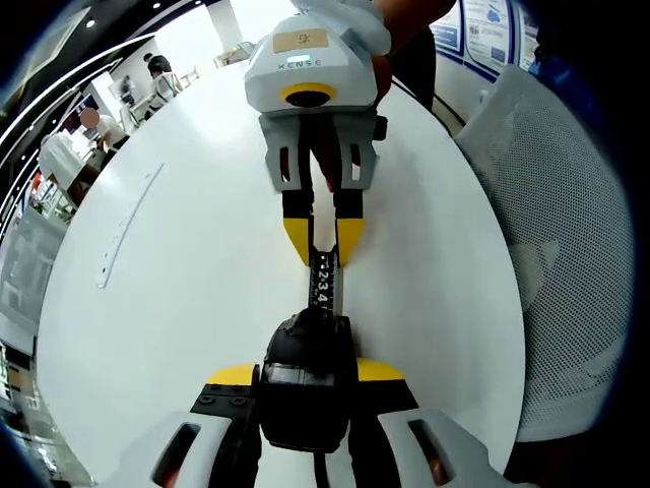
For this image, determine the depth of the case at 307,381.
1: 3.1 centimetres 2: 5.0 centimetres 3: 13.5 centimetres 4: 8.2 centimetres
4
For this image, determine the depth of the spot at pixel 355,232.
1: 34.6 centimetres 2: 70.1 centimetres 3: 17.1 centimetres 4: 8.5 centimetres
3
For this image, determine the depth of the blade at 323,286.
1: 18.7 centimetres 2: 37.3 centimetres 3: 9.4 centimetres
1
For this image, determine the depth of the spot at pixel 204,271.
1: 6.3 centimetres 2: 11.9 centimetres 3: 3.4 centimetres 4: 22.4 centimetres
4
For this image, determine the depth of the spot at pixel 315,251.
1: 20.0 centimetres 2: 7.0 centimetres 3: 4.2 centimetres 4: 11.8 centimetres
1
For this image, determine the depth of the spot at pixel 184,141.
1: 76.9 centimetres 2: 139.3 centimetres 3: 42.5 centimetres
3
